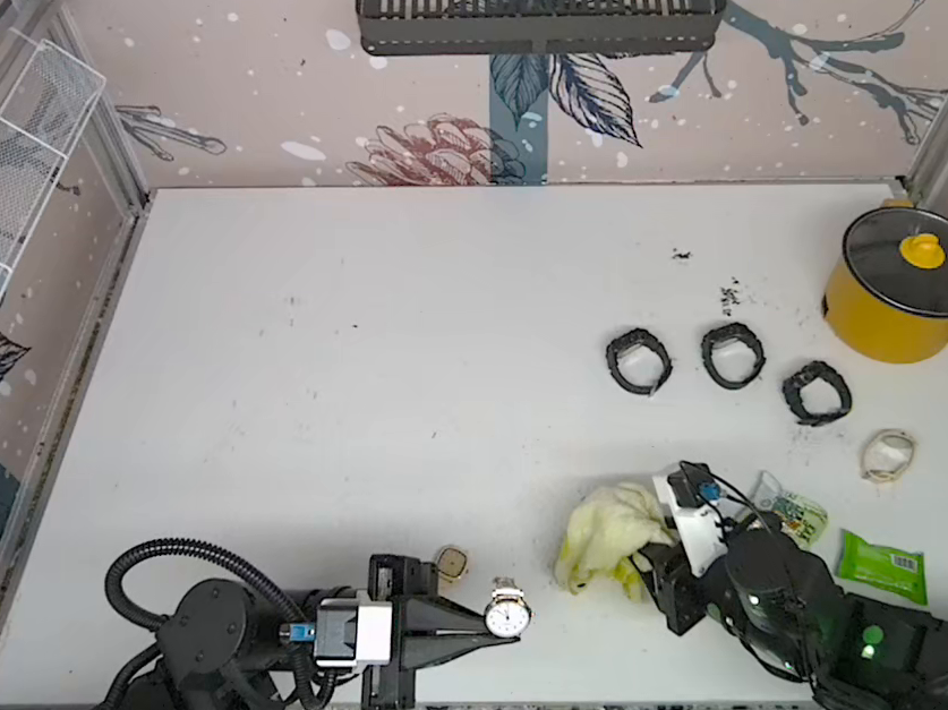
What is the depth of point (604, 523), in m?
0.786
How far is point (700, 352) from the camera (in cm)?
103.7
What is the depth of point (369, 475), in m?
0.945
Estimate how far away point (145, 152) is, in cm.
122.6
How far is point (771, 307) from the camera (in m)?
1.098
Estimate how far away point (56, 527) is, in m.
0.930
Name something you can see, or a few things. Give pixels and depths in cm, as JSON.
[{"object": "yellow pot with glass lid", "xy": [902, 281], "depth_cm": 98.5}]
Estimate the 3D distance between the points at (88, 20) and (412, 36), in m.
0.444
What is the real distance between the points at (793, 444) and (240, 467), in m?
0.651
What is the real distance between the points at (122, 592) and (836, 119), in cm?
108.2
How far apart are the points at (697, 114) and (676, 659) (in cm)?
72.3
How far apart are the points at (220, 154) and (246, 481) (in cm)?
50.8
